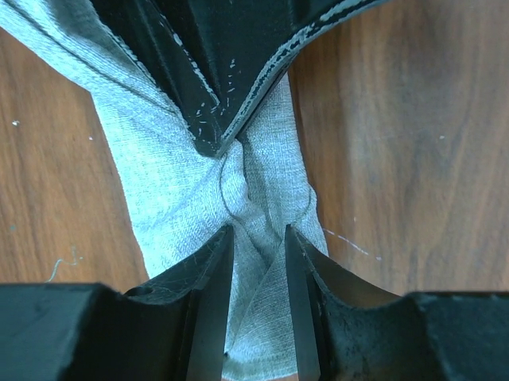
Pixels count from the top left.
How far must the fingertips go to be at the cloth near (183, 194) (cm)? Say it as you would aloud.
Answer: four centimetres
